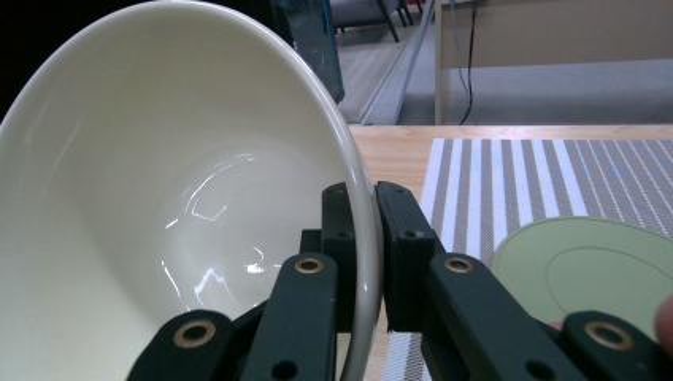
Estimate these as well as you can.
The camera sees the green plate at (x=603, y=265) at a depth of 26.3 cm.
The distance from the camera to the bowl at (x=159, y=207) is 17.8 cm.
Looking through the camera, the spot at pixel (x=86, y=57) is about 13.0 cm away.
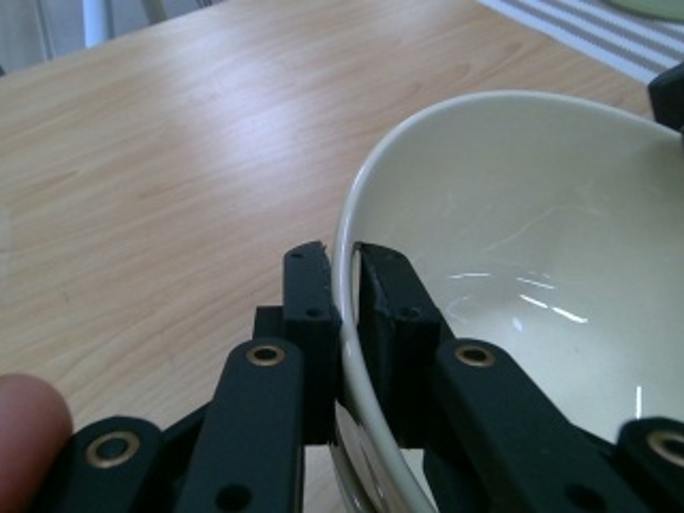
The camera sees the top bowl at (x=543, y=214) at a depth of 16.7 cm.
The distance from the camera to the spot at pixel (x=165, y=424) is 19.8 cm.
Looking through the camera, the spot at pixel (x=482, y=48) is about 37.0 cm away.
